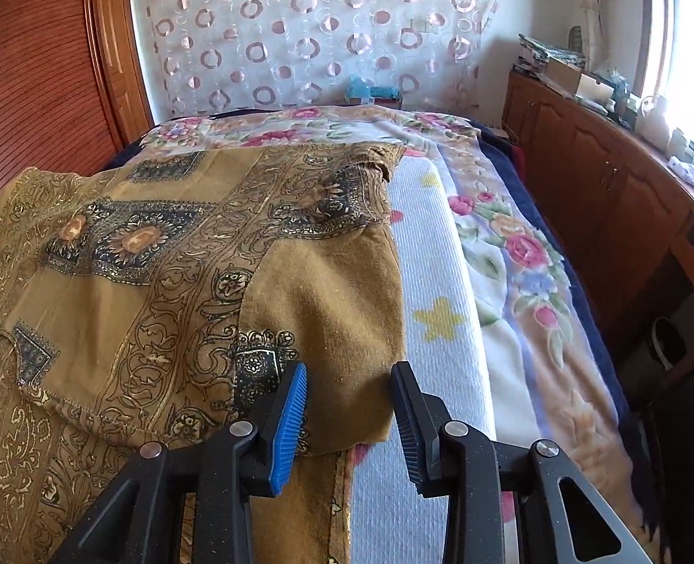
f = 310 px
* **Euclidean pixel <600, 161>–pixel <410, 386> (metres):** 1.289
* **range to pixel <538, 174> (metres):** 1.302
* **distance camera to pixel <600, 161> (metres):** 0.817
